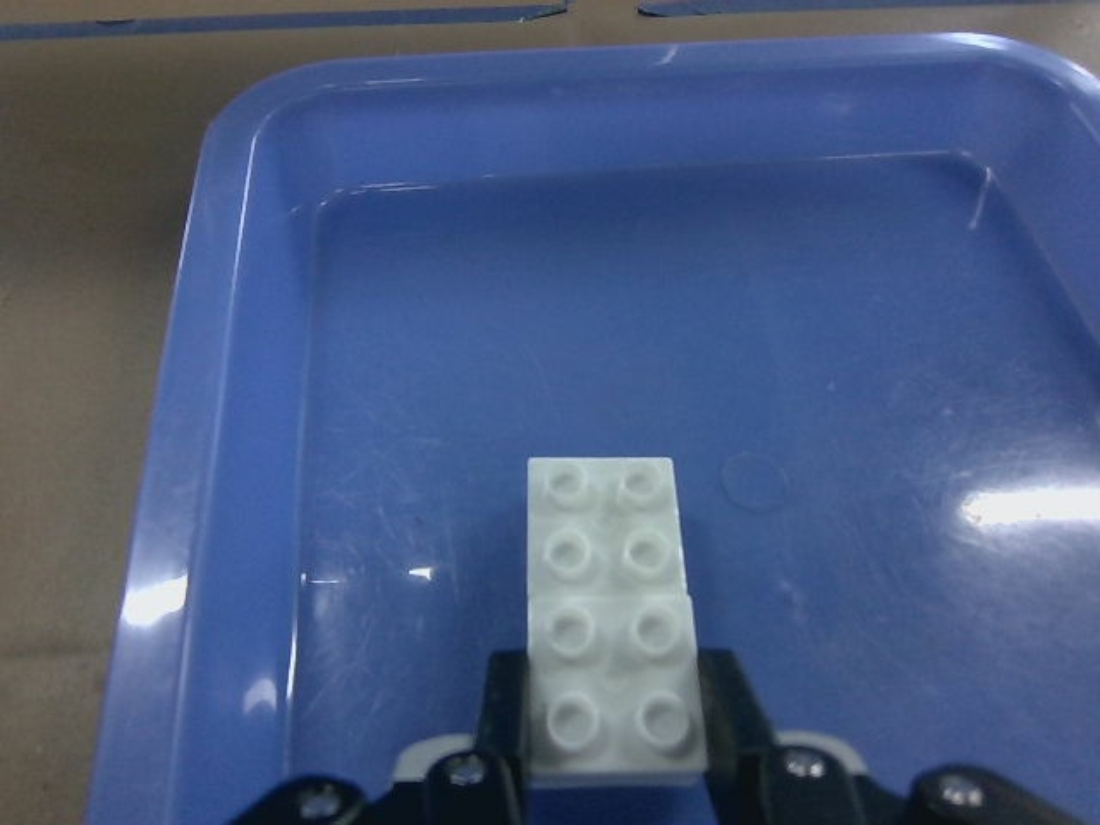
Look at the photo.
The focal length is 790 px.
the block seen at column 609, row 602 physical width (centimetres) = 3
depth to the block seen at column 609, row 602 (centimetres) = 15
